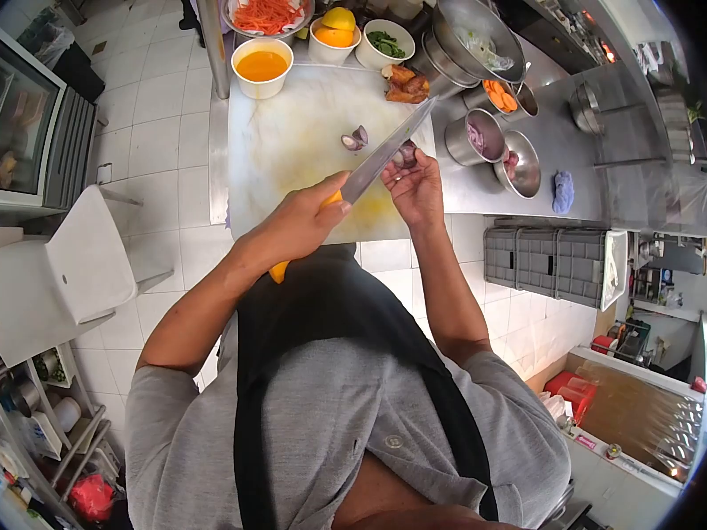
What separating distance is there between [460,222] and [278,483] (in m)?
1.693

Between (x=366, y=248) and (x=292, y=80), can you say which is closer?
(x=292, y=80)

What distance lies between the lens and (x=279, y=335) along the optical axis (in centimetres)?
23.0

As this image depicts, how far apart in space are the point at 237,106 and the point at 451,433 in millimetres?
521

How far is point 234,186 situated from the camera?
1.294ft

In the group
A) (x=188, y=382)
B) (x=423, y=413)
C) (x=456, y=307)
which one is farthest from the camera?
(x=456, y=307)

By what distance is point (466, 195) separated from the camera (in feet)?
1.863

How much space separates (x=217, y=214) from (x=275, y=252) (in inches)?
8.23

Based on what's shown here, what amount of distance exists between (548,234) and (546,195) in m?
0.640

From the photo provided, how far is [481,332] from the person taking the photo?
1.231 ft

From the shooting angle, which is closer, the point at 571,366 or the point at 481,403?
the point at 481,403

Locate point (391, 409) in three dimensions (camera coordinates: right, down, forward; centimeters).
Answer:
(3.1, 11.1, 18.7)

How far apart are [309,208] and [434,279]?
0.699 ft

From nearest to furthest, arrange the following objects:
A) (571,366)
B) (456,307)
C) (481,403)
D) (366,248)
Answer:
(481,403) < (456,307) < (366,248) < (571,366)

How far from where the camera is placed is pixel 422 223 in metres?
0.396

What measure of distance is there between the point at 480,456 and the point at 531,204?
0.699 metres

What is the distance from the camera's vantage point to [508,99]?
1.614 feet

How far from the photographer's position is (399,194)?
423 millimetres

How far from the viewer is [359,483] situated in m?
0.131

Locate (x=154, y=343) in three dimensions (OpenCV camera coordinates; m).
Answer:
(-0.234, 0.094, 0.250)

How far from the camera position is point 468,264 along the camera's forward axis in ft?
5.454

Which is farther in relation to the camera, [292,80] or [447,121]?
[447,121]

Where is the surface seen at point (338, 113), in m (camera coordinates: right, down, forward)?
(-0.022, -0.270, 0.431)
